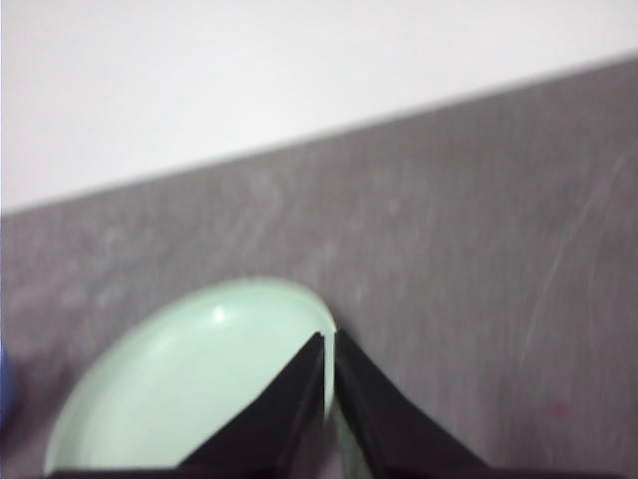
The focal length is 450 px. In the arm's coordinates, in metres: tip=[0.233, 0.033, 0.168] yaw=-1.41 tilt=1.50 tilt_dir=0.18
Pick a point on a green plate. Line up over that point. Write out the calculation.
Green plate: pixel (189, 385)
Going straight down, the gripper lands: below the picture
Gap right in the picture ≈ -0.150 m
Gap up in the picture ≈ 0.158 m
Picture right, in the arm's axes = (cos(yaw), sin(yaw)) = (cos(-1.41), sin(-1.41)) = (0.160, -0.987)
Picture up, in the arm's axes = (-sin(yaw), cos(yaw)) = (0.987, 0.160)
Move = gap right × picture right + gap up × picture up = -0.150 × (0.160, -0.987) + 0.158 × (0.987, 0.160) = (0.132, 0.173) m
Goal = tip + move = (0.233, 0.033) + (0.132, 0.173) = (0.365, 0.206) m
Length of the move = √(0.132² + 0.173²) = 0.218 m
Lined up before the move (within 0.02 m)? 0.218 ≥ 0.02, so no
